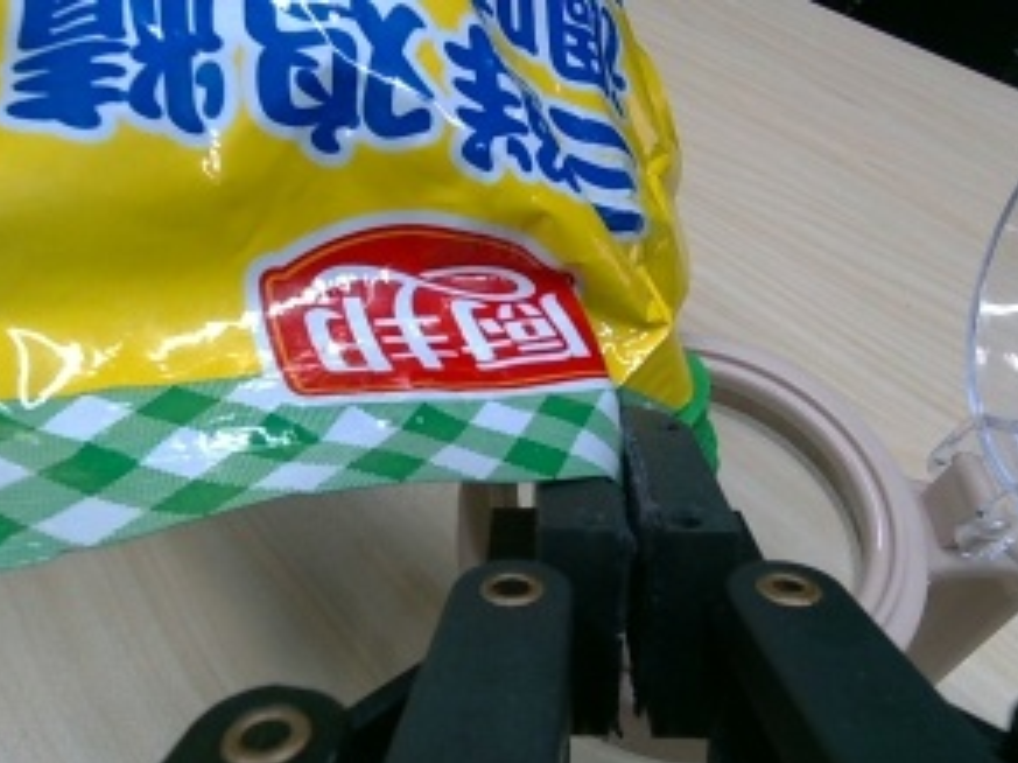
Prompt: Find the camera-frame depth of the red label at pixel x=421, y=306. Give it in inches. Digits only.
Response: 3.7

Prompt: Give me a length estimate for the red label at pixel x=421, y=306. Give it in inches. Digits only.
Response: 1.5

